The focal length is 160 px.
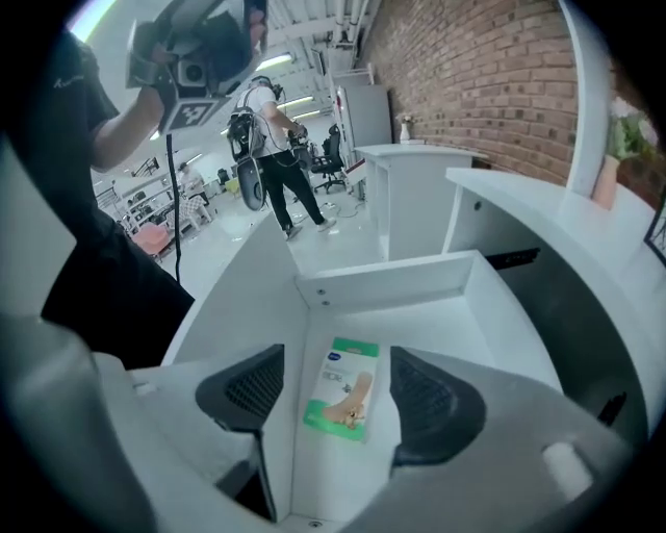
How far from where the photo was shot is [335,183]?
2901mm

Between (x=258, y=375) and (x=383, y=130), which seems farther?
(x=383, y=130)

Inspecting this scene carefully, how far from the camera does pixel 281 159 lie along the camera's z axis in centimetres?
115.0

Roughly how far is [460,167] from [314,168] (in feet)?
8.884

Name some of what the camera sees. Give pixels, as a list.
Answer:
- open white desk drawer [417,281]

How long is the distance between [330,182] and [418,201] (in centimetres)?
250.4

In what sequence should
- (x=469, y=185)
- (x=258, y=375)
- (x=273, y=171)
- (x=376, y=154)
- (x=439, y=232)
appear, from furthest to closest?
(x=273, y=171) → (x=439, y=232) → (x=376, y=154) → (x=469, y=185) → (x=258, y=375)

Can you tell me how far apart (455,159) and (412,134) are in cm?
109.8

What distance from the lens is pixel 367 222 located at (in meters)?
1.719

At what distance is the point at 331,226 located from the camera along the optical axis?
1.755 metres

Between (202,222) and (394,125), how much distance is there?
163.75 inches

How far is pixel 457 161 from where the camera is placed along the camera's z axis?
0.588 meters

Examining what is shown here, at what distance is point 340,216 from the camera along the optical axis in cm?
193.8

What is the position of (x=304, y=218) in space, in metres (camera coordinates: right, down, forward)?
(-0.392, -0.658, 2.062)

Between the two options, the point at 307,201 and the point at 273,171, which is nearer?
the point at 273,171

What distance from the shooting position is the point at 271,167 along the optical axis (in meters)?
1.178

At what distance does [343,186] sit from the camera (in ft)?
9.329

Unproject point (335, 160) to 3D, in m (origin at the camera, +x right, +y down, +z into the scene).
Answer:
(0.040, -1.942, 2.578)
